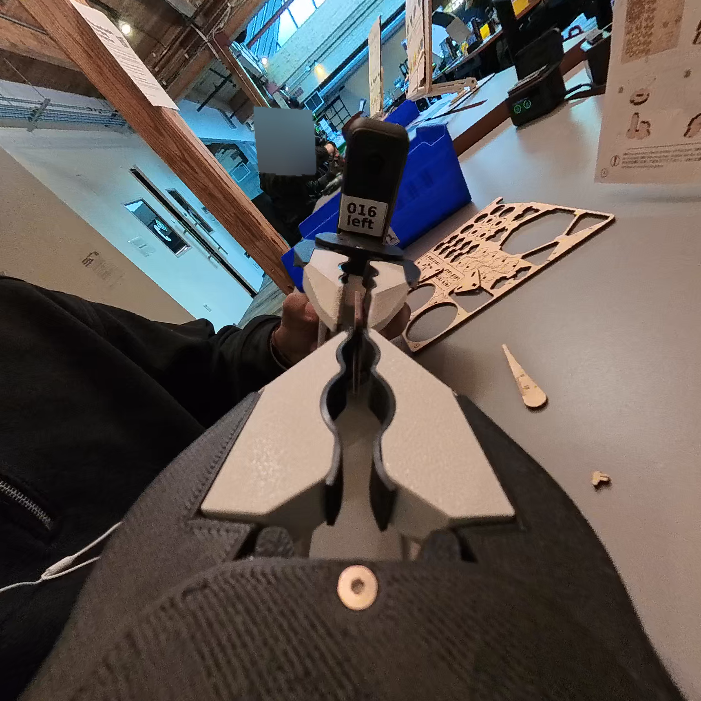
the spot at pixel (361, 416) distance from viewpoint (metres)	0.28
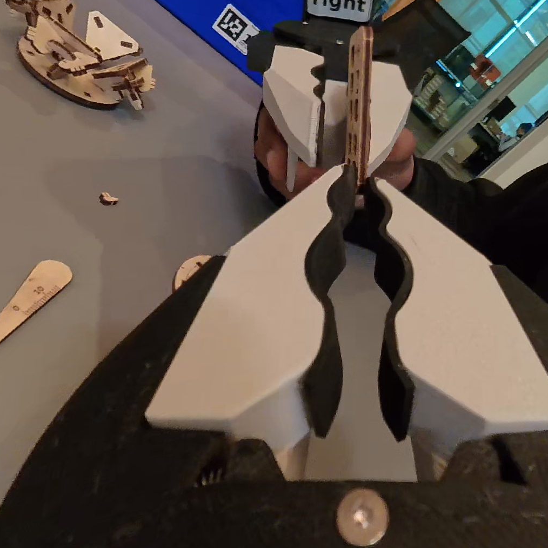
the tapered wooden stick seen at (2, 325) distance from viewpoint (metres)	0.16
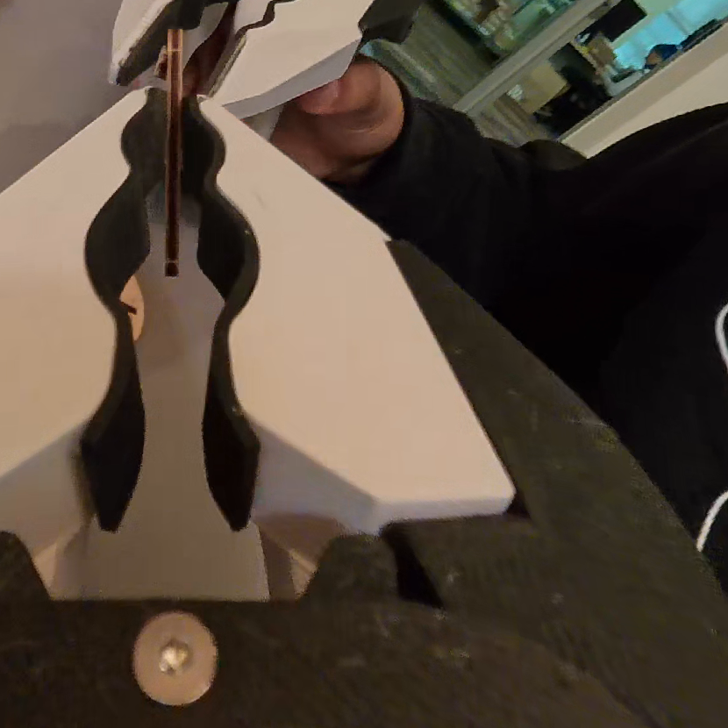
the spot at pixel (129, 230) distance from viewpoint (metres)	0.10
